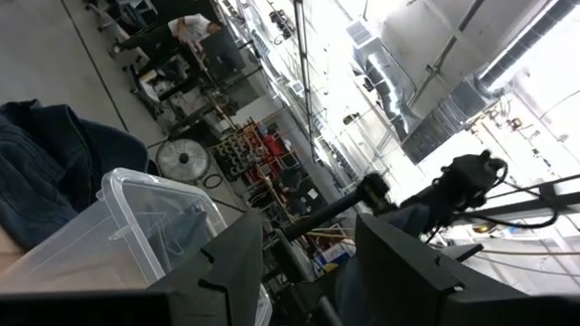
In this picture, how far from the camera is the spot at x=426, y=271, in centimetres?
The depth is 7 cm.
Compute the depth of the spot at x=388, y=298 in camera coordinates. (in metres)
Approximately 0.08 m.
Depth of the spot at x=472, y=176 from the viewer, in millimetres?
Approximately 455 mm.
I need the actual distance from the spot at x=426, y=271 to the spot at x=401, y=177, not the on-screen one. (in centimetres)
Close to 468 cm.
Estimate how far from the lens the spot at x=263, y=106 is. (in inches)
188 in from the camera.
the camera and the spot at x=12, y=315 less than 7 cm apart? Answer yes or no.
yes
